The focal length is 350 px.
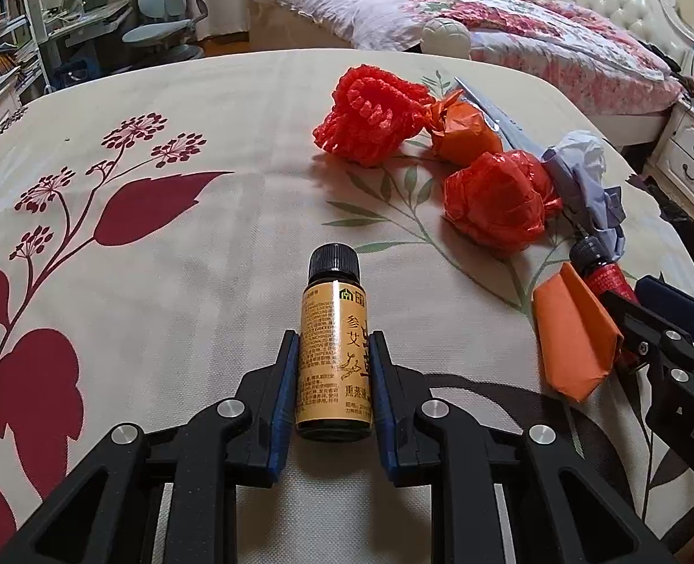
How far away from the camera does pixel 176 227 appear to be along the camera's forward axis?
16.0 centimetres

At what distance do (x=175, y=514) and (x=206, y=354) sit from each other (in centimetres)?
8.2

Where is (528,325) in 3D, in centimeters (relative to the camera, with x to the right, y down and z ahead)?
(7.8, 2.0, 13.8)

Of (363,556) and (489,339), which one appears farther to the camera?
(489,339)

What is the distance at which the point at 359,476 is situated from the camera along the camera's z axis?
4.01 inches

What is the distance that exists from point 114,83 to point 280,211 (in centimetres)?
32.6

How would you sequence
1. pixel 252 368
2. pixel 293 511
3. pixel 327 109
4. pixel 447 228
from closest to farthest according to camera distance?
pixel 293 511, pixel 252 368, pixel 447 228, pixel 327 109

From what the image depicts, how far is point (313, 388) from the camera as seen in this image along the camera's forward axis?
0.10 metres

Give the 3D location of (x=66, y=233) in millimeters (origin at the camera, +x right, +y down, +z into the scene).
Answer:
(-162, -25, 155)

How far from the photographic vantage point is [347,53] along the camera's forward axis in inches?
12.71

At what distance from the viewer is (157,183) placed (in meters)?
0.18

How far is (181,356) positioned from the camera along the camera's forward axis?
122mm

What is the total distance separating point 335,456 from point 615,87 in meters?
1.29

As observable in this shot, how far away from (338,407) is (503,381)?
6.9 centimetres

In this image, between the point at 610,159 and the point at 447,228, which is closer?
the point at 447,228

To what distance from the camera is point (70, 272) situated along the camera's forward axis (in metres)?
0.14

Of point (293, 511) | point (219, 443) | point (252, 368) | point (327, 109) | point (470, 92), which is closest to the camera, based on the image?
point (219, 443)

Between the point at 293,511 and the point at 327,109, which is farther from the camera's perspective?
the point at 327,109

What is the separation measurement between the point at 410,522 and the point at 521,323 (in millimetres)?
92

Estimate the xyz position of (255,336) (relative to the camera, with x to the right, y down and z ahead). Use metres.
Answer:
(-0.034, 0.021, 0.129)

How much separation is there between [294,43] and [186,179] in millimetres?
1290

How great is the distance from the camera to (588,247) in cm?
14.6

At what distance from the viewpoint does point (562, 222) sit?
17.9cm
